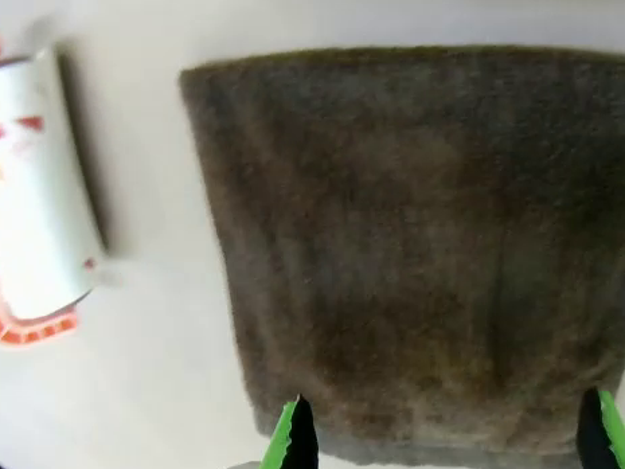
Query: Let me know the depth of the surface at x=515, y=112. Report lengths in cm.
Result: 12.4
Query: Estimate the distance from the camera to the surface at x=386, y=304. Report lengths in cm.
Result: 16.2
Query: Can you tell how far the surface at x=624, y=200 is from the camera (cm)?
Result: 11.9
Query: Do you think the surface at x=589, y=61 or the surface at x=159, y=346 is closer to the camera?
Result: surface at x=589, y=61
